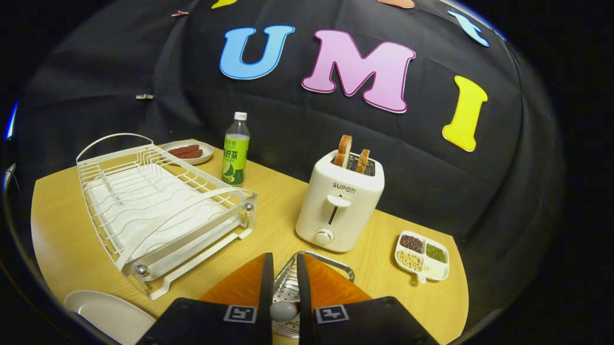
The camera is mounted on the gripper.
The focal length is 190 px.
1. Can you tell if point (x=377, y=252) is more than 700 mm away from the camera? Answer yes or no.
no
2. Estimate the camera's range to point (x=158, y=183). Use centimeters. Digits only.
36.7
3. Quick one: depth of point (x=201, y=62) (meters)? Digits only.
0.633
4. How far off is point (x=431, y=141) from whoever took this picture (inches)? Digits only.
21.3
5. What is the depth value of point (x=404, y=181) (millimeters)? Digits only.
609
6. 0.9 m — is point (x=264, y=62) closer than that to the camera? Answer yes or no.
yes
